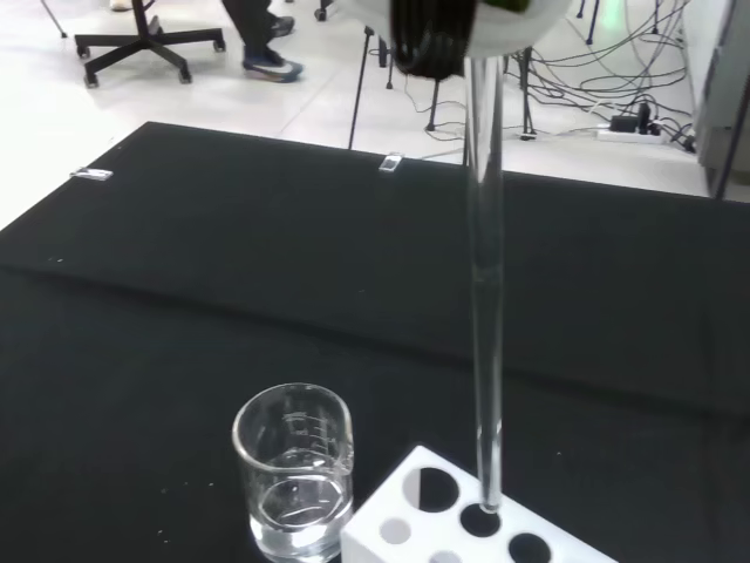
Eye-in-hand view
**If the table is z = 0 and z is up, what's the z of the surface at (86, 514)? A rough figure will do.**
Its height is 0 millimeters.

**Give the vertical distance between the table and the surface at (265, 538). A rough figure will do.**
It's 26 millimeters up.

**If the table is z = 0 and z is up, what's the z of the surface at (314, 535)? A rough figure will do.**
It's 35 millimeters up.

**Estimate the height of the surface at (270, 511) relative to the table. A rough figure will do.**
Its height is 58 millimeters.

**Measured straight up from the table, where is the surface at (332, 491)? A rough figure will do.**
It's 65 millimeters up.

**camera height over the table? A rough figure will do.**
It's 408 millimeters up.

